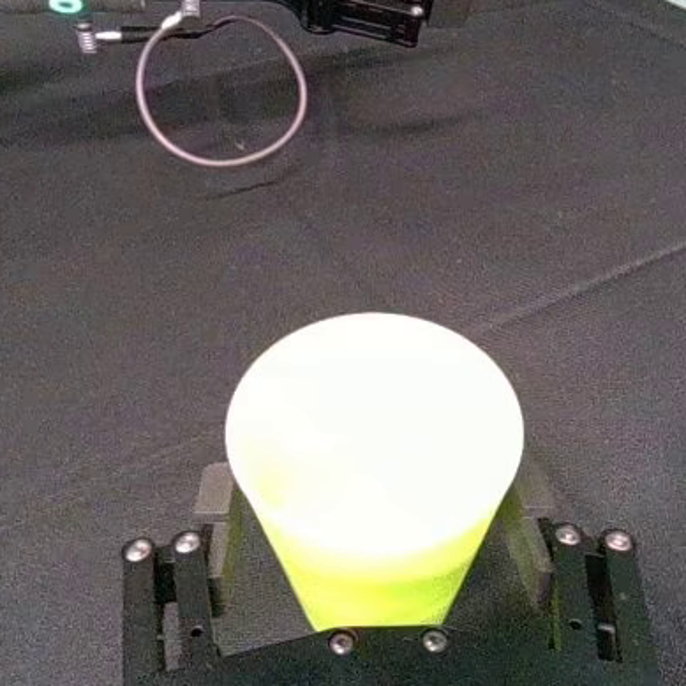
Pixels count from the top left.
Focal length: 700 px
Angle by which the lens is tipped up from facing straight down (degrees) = 43 deg
